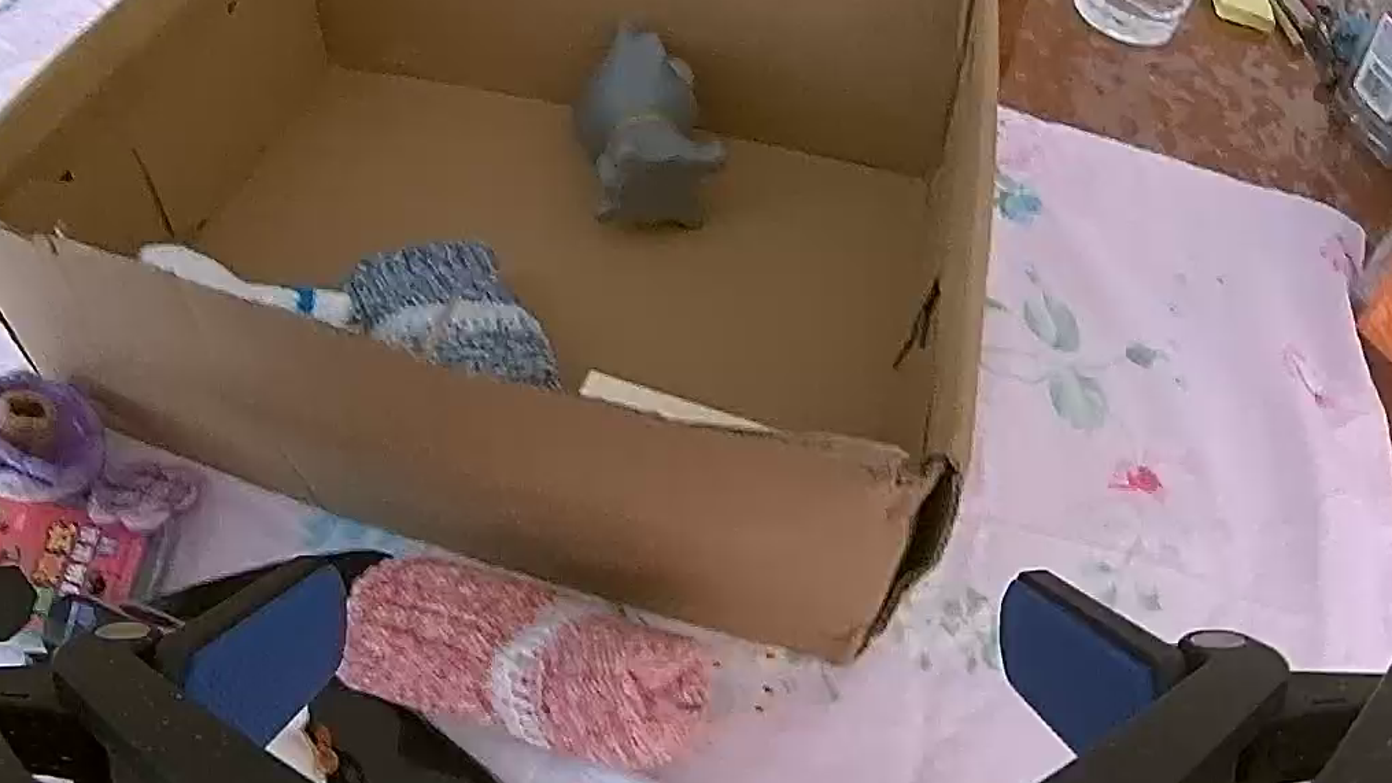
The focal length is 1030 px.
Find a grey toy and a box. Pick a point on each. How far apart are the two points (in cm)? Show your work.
Grey toy: pixel (631, 111), depth ≈ 36.6 cm
Box: pixel (357, 67), depth ≈ 44.3 cm
Gap in the image plane ≈ 13.7 cm
Depth gap = 44.3 - 36.6 = 7.7 cm
Total distance = sqrt(gap in the image plane^2 + depth gap^2) = sqrt(13.7^2 + 7.7^2) = 15.7 cm
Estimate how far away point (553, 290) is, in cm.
36.2
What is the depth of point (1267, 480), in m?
0.311
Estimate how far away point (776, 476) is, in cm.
20.2
